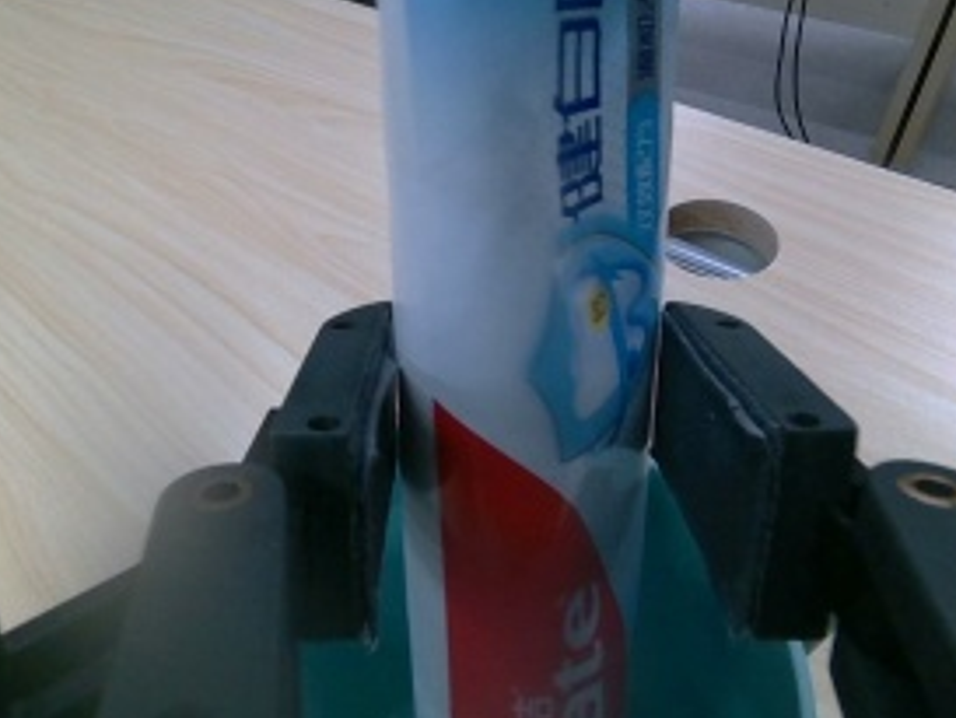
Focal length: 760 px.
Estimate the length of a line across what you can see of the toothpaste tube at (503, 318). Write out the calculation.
Actual size ≈ 3.0 cm
Edges: (397, 318), (656, 318)
Size in the image = 656 − 397 = 259 px
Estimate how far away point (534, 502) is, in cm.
8.7
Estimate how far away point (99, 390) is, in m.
0.279
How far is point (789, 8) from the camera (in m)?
1.290
